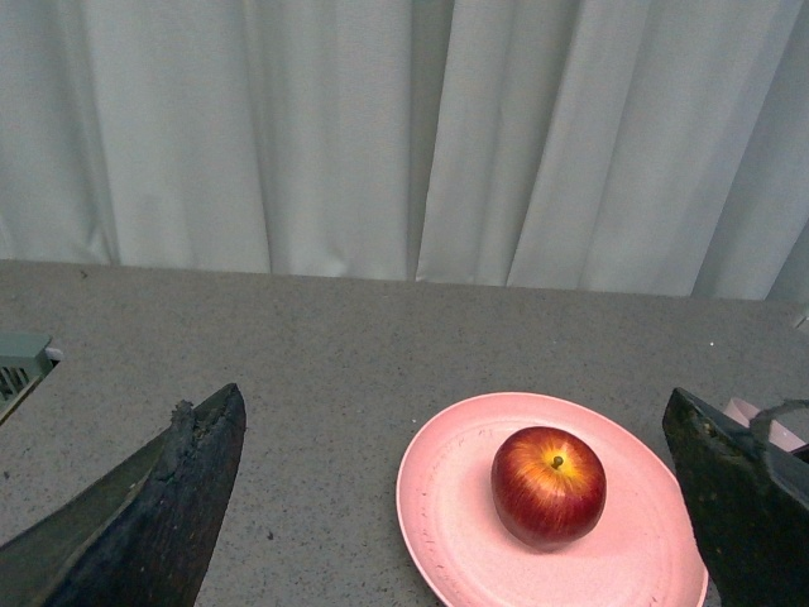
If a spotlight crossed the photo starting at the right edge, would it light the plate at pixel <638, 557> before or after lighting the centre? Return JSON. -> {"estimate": "before"}
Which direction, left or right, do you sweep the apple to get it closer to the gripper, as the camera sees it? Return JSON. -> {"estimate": "left"}
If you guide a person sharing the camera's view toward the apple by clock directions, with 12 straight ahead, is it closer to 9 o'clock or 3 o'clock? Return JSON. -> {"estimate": "3 o'clock"}
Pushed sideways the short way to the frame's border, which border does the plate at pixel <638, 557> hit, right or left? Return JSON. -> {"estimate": "right"}
